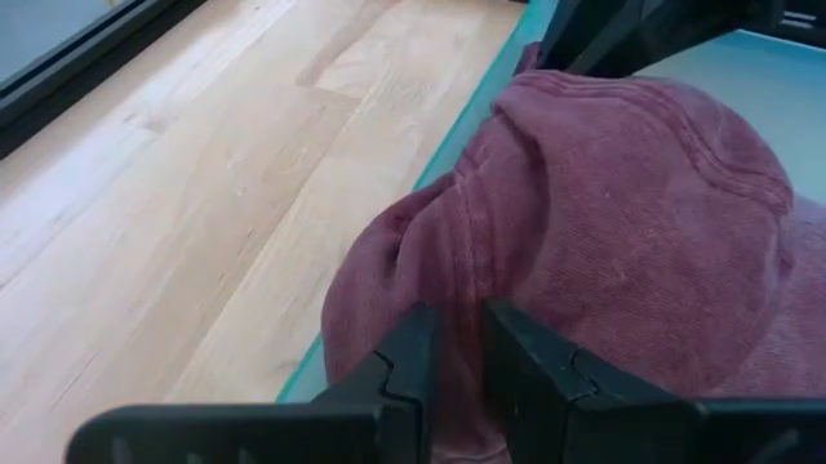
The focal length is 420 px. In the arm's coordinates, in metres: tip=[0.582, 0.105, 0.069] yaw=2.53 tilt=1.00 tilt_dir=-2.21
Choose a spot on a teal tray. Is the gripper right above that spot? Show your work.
Teal tray: at (758, 71)
Spot straight below the gripper: (454, 310)
Error right in the picture ≈ 0.200 m
Error up in the picture ≈ 0.183 m
Picture right, in the arm's axes = (cos(yaw), sin(yaw)) = (cos(2.53), sin(2.53)) = (-0.819, 0.574)
Picture up, in the arm's axes = (-sin(yaw), cos(yaw)) = (-0.574, -0.819)
Move = error right × picture right + error up × picture up = 0.200 × (-0.819, 0.574) + 0.183 × (-0.574, -0.819) = (-0.269, -0.035) m
Target = tip + move = (0.582, 0.105) + (-0.269, -0.035) = (0.313, 0.070) m
Distance to move = √((-0.269)² + (-0.035)²) = 0.271 m
Lined up (within 0.02 m)? 0.271 ≥ 0.02, so no
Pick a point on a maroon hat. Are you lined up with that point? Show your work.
Maroon hat: at (614, 214)
Spot straight below the gripper: (454, 310)
Error right in the picture ≈ 0.044 m
Error up in the picture ≈ 0.023 m
Picture right, in the arm's axes = (cos(yaw), sin(yaw)) = (cos(2.53), sin(2.53)) = (-0.819, 0.574)
Picture up, in the arm's axes = (-sin(yaw), cos(yaw)) = (-0.574, -0.819)
Move = error right × picture right + error up × picture up = 0.044 × (-0.819, 0.574) + 0.023 × (-0.574, -0.819) = (-0.049, 0.006) m
Target = tip + move = (0.582, 0.105) + (-0.049, 0.006) = (0.533, 0.111) m
Distance to move = √((-0.049)² + 0.006²) = 0.049 m
Lined up (within 0.02 m)? 0.049 ≥ 0.02, so no
